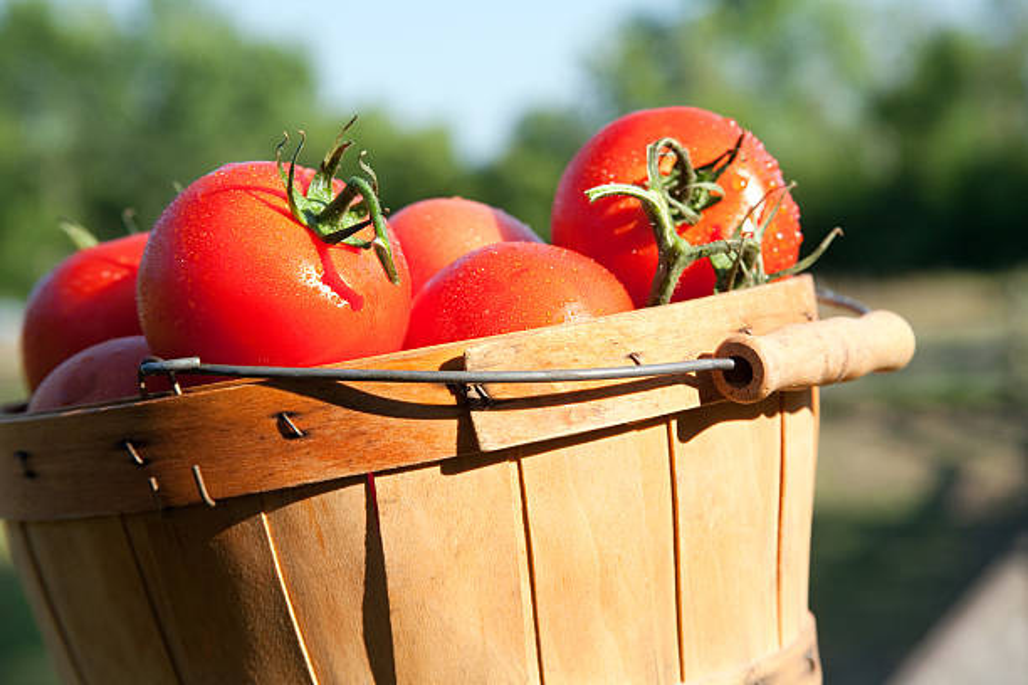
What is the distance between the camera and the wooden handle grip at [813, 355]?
440 millimeters.
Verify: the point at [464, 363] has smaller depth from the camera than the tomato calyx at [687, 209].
Yes.
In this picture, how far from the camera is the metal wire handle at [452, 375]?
391 millimeters.
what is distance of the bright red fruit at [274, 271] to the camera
415 millimeters.
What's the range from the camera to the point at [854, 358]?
461 millimeters.
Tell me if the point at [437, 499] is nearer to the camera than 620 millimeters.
Yes.
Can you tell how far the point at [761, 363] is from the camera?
418 millimeters.
